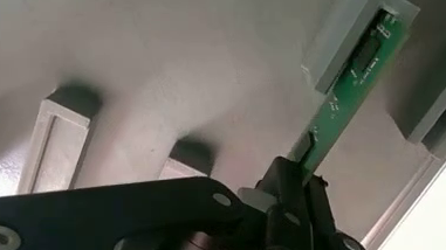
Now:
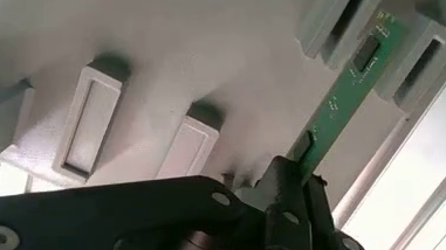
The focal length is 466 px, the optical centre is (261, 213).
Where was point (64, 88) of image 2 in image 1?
[24, 123]
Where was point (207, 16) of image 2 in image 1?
[194, 39]
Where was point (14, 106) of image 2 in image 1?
out of view
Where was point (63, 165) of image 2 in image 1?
hidden
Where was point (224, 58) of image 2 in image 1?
[214, 89]
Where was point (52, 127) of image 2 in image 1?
[9, 168]
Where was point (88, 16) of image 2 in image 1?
[48, 39]
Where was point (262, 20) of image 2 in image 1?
[261, 43]
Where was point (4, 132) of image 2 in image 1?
out of view
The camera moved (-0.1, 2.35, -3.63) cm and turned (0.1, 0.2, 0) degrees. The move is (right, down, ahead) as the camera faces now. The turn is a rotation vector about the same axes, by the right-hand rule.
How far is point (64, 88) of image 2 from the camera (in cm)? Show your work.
Match in image 1: (24, 123)
Lens distortion: small
Corrected for the turn = (24, 123) rotated by (-0.1, -0.2, 0) degrees = (22, 124)
Shift in x = 22 - 64 = -42 px
Pixels from centre = 22 - 261 = -239 px
Depth = (focal length · move right - pixels from centre · move ahead) / shift = (466 · (-0.1) - (-239) · (-3.63)) / (-42) = (-46.6 - 867.57) / (-42) = -914.17 / (-42) = 21.8 cm
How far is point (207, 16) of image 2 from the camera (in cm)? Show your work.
Match in image 1: (194, 39)
Lens distortion: small
Corrected for the turn = (194, 39) rotated by (-0.1, -0.2, 0) degrees = (192, 40)
Shift in y = 40 - 16 = 24 px
Pixels from centre = 40 - 213 = -173 px
Depth = (focal length · move down - pixels from centre · move ahead) / shift = (466 · 2.35 - (-173) · (-3.63)) / 24 = (1095.1 - 627.99) / 24 = 467.11 / 24 = 19.5 cm
